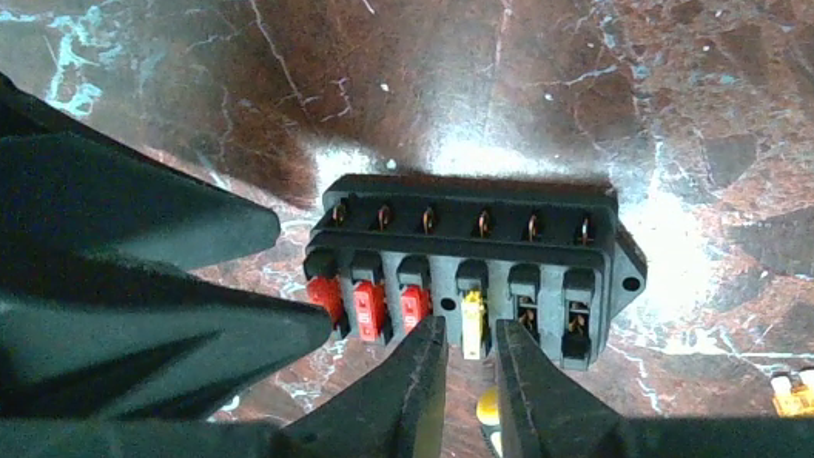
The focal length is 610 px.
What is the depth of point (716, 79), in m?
0.155
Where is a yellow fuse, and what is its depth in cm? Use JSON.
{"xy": [472, 309], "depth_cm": 17.1}
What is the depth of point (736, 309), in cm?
18.8
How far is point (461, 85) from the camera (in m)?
0.173
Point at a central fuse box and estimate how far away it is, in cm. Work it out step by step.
Position in the image: (406, 249)
Edge pixels: (306, 249), (645, 284)
Size in the image = √((645 − 306)² + (284 − 249)²) = 341 px
Physical size ≈ 10.4 cm
Distance = focal length × physical size ÷ size in the image = 610 × 10.4 ÷ 341 = 18.6 cm
